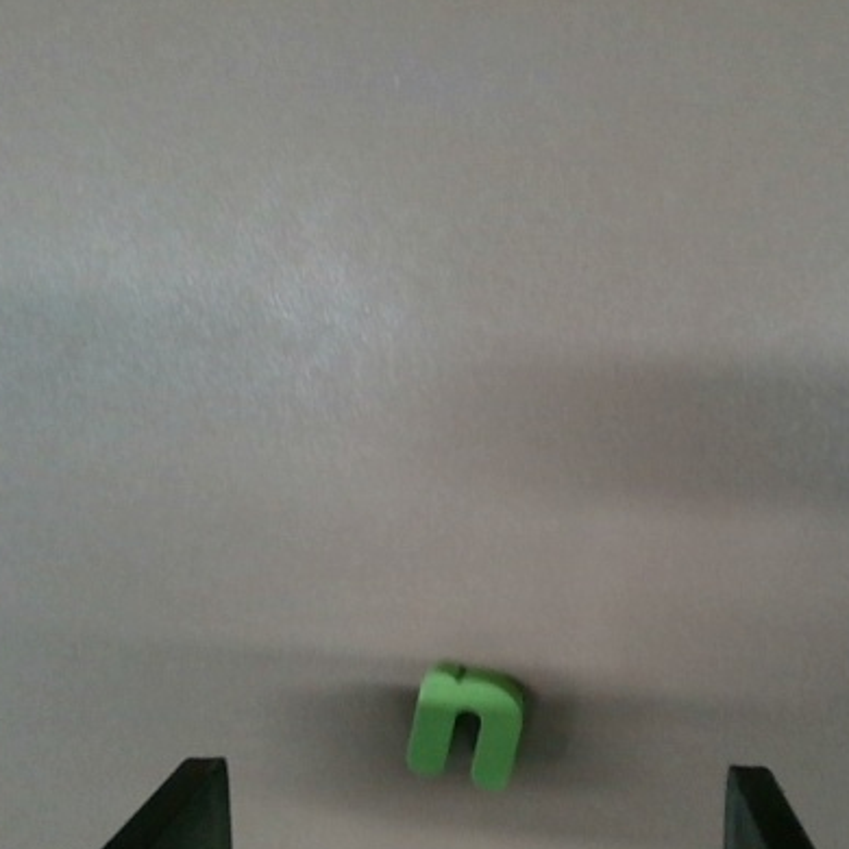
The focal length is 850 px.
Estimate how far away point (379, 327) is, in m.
0.181
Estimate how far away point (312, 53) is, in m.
0.173
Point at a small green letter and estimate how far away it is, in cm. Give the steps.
Location: (453, 688)
Edge pixels: (414, 714), (518, 737)
Size in pixels = sqrt((518 - 414)**2 + (737 - 714)**2) = 107 px
True size ~ 2.3 cm
Distance = focal length * true size / size in pixels = 850 * 2.3 / 107 = 18.3 cm
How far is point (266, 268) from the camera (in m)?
0.180
